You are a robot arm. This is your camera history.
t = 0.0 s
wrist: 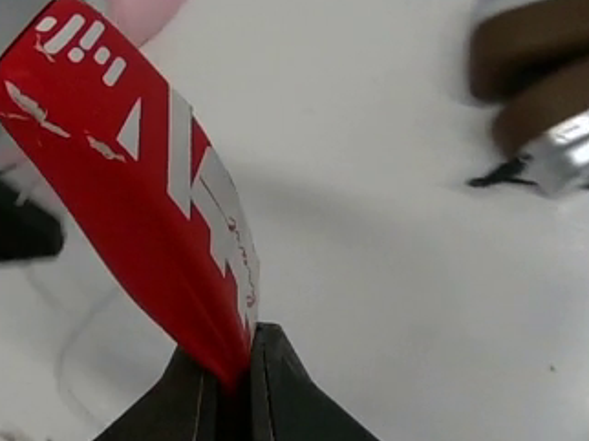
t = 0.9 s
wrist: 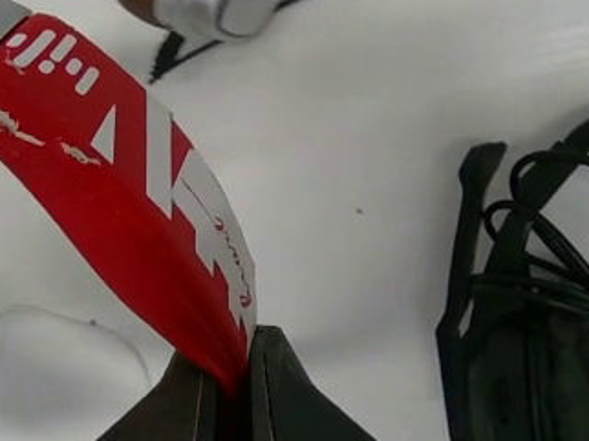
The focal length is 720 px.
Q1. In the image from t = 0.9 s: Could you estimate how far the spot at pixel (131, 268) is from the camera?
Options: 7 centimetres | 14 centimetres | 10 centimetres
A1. 10 centimetres

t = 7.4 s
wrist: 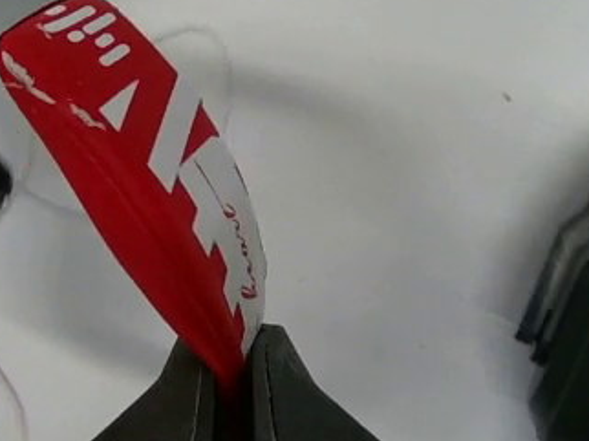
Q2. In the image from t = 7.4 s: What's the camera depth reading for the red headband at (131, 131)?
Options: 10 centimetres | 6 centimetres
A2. 10 centimetres

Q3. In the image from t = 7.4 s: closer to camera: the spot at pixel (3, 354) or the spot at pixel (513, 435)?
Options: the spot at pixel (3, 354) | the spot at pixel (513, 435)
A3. the spot at pixel (513, 435)

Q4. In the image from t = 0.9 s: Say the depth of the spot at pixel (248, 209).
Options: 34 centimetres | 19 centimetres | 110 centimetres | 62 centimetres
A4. 34 centimetres

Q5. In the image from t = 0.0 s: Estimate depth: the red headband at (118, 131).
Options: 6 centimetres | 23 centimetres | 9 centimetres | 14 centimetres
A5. 9 centimetres

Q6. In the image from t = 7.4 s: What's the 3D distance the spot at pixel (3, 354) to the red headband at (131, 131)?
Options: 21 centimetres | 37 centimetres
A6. 37 centimetres

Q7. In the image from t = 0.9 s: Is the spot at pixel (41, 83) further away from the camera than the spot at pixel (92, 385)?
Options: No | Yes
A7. No

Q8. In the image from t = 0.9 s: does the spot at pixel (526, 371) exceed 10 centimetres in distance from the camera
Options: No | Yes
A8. Yes

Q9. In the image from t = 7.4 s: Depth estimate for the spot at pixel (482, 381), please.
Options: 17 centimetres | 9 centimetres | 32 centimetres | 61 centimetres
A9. 32 centimetres

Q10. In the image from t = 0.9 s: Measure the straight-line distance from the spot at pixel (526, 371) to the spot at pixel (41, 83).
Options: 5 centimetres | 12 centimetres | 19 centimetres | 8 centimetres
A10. 19 centimetres

